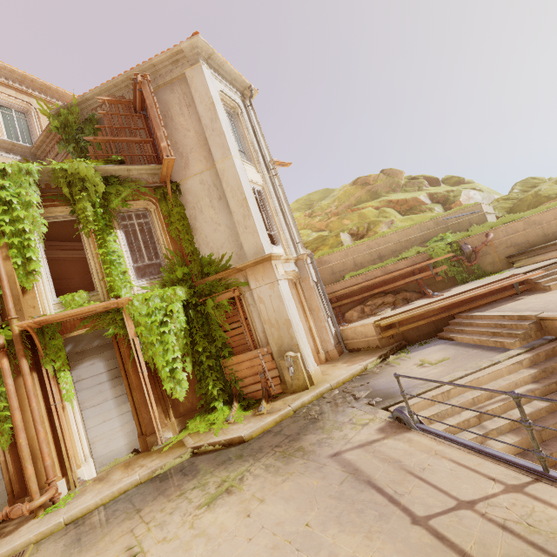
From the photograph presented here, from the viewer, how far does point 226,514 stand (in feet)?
14.9

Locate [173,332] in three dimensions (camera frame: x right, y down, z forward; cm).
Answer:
(-345, 179, 916)

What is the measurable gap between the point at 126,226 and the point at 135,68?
6111 mm

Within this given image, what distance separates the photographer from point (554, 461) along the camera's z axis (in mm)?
4812

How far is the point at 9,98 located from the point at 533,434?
67.6ft

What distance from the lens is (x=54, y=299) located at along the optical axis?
8352 millimetres

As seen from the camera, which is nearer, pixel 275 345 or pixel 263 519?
pixel 263 519

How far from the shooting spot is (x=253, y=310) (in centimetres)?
959

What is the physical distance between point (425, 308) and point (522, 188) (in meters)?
17.3

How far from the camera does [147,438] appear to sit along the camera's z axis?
27.1 ft

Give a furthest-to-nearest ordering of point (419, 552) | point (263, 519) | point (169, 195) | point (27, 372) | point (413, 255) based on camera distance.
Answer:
point (413, 255) > point (169, 195) > point (27, 372) > point (263, 519) > point (419, 552)

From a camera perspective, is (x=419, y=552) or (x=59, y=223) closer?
(x=419, y=552)

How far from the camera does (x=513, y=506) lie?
3.08 metres

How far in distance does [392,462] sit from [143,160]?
39.9 feet

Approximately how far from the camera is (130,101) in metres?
10.5

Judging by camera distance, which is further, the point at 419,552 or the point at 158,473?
the point at 158,473

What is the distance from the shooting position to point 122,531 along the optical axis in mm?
5062

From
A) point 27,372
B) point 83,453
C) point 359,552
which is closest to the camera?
point 359,552

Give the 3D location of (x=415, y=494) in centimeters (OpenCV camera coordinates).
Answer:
(181, 286, 368)

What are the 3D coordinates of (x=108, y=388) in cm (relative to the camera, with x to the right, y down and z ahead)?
(-512, 331, 838)

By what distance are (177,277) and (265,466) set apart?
6.58m

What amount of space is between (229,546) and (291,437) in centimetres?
272

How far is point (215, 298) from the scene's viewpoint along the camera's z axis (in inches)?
385
